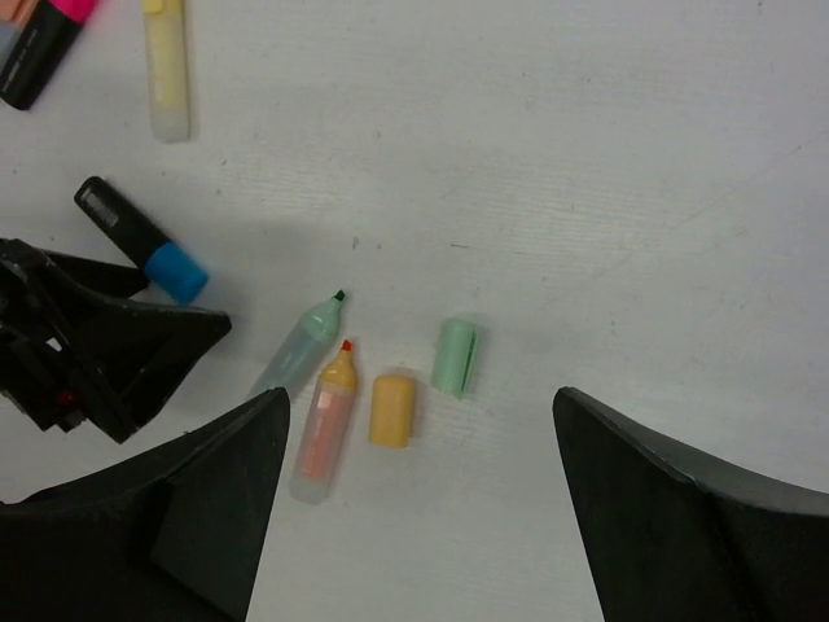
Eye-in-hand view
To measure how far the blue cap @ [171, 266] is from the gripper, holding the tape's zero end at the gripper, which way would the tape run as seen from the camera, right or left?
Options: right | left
left

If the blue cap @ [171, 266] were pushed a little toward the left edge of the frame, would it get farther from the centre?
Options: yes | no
yes

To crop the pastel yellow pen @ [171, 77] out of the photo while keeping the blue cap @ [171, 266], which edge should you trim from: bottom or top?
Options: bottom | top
top

